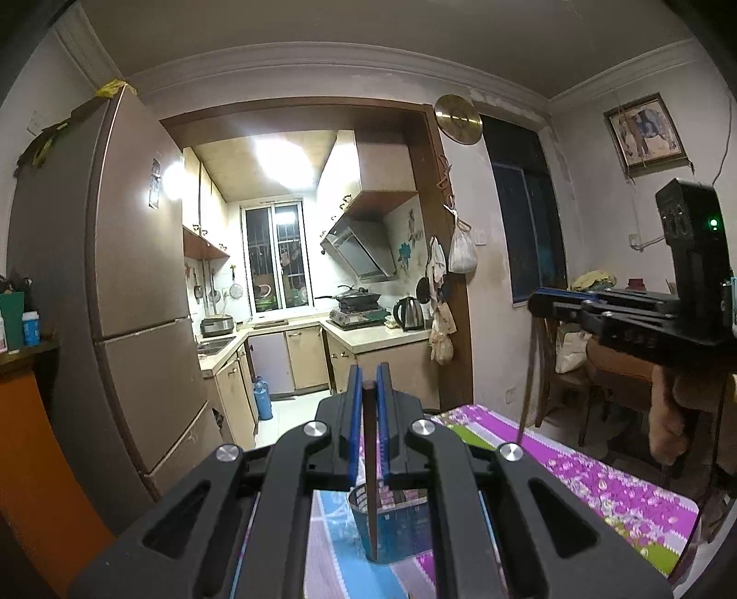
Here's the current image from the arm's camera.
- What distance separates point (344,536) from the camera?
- 1.2 ft
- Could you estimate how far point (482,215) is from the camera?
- 4.8 ft
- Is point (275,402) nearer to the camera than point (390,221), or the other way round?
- Point (390,221)
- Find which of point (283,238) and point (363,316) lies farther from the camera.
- Point (283,238)
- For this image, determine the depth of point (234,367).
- 5.9 ft
